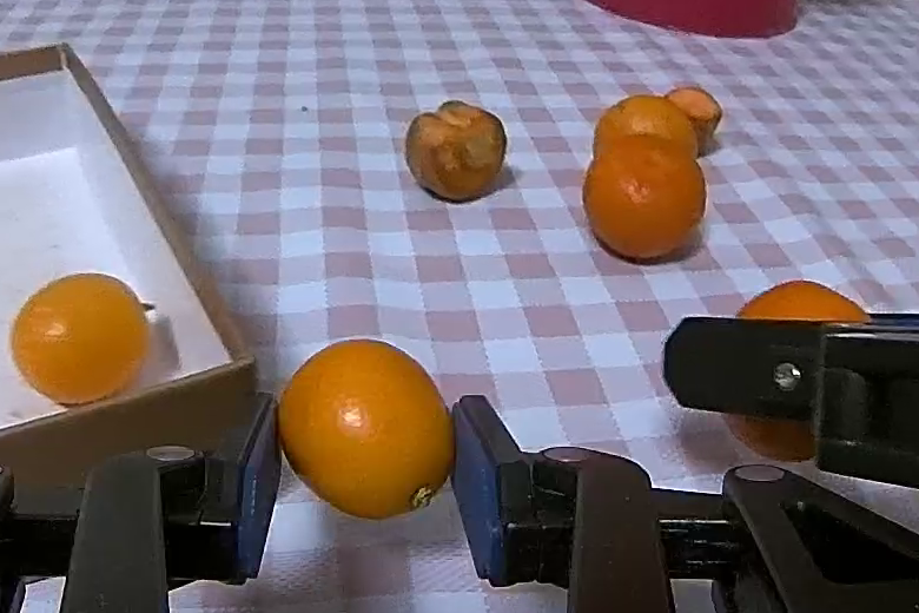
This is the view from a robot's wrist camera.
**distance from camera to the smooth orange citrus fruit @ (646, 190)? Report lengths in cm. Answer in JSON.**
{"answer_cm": 26.9}

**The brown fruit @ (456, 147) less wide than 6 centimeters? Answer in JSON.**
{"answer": true}

